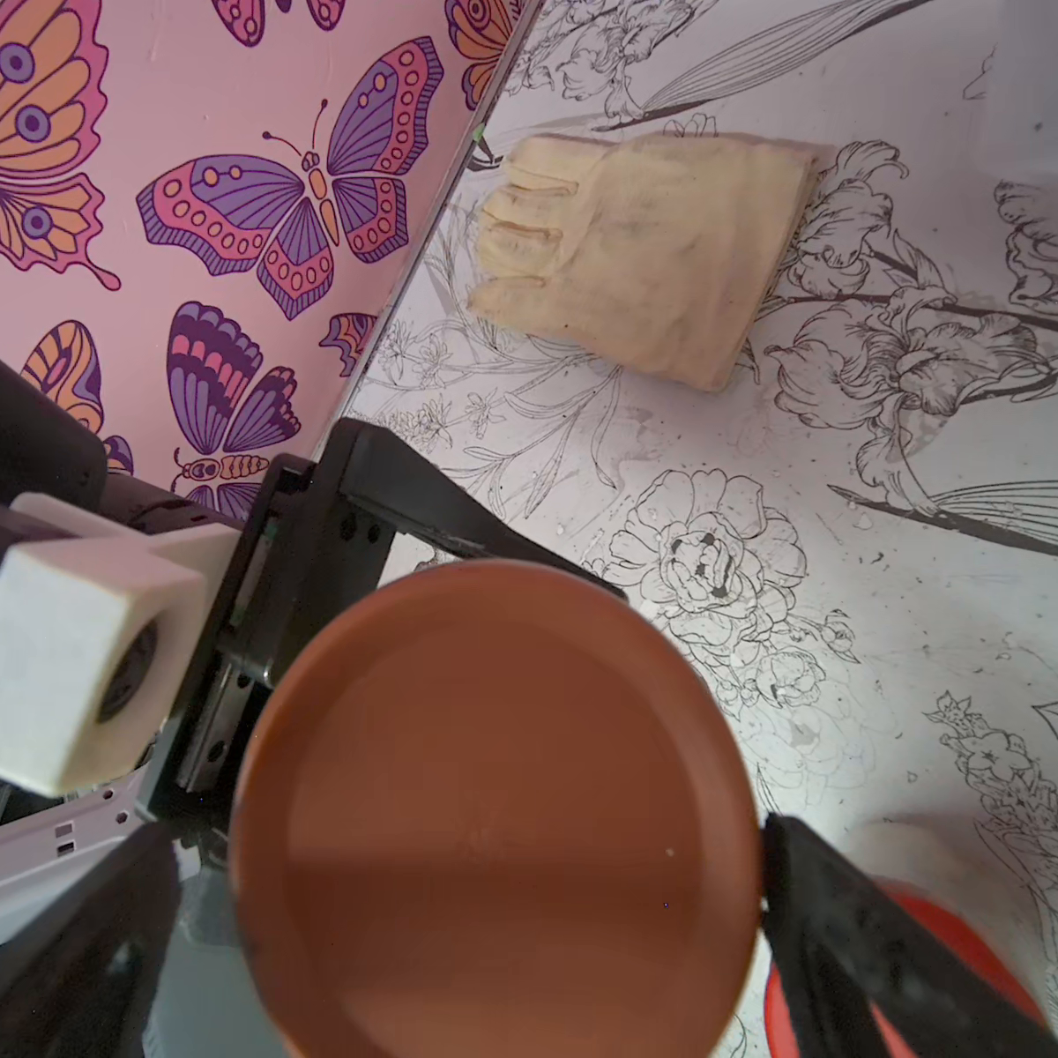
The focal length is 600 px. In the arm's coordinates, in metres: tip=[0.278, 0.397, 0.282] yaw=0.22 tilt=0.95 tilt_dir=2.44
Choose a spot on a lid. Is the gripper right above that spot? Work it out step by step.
Lid: at (494, 815)
Where the gripper would land: (468, 858)
Offset right in the image: about 0.008 m
Offset up in the image: about 0.007 m
Image right, in the arm's axes = (cos(yaw), sin(yaw)) = (cos(0.22), sin(0.22)) = (0.976, 0.218)
Image up, in the arm's axes = (-sin(yaw), cos(yaw)) = (-0.218, 0.976)
Move = offset right * image right + offset up * image up = 0.008 * (0.976, 0.218) + 0.007 * (-0.218, 0.976) = (0.006, 0.009) m
Target = tip + move = (0.278, 0.397) + (0.006, 0.009) = (0.284, 0.406) m
Distance to move = sqrt(0.006^2 + 0.009^2) = 0.011 m
Lined up (within 0.02 m)? 0.011 < 0.02, so yes
